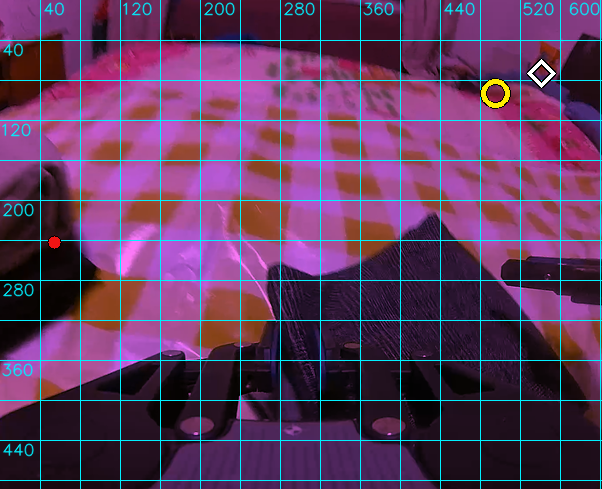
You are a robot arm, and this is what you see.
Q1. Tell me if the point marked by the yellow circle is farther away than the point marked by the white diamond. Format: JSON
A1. {"value": false}

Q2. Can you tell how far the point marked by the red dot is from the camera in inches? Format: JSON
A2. {"value_in": 8.0}

